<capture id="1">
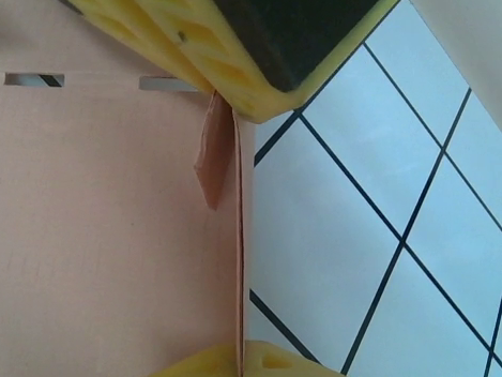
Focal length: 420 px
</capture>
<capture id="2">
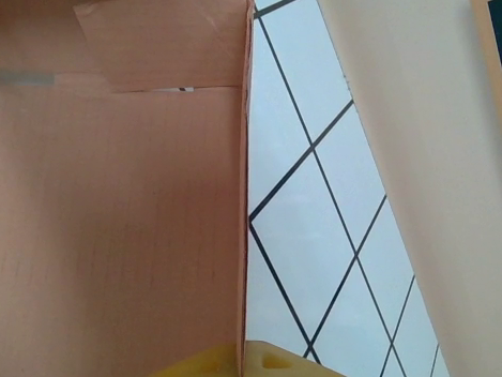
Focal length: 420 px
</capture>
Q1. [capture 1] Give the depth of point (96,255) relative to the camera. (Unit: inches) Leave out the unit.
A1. 5.4

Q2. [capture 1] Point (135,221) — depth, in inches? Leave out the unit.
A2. 5.7

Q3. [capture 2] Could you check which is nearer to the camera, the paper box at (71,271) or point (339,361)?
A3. paper box at (71,271)

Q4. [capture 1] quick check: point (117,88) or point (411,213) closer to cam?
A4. point (117,88)

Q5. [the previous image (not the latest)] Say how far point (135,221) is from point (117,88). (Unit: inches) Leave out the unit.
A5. 2.1

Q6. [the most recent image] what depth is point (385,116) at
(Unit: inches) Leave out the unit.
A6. 16.3

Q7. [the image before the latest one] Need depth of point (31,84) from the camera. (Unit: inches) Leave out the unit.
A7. 6.1

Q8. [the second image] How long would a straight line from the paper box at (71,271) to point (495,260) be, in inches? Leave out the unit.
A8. 17.1

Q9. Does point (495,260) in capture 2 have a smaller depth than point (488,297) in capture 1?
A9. no

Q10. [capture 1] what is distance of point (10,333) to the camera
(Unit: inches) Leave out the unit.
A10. 4.9

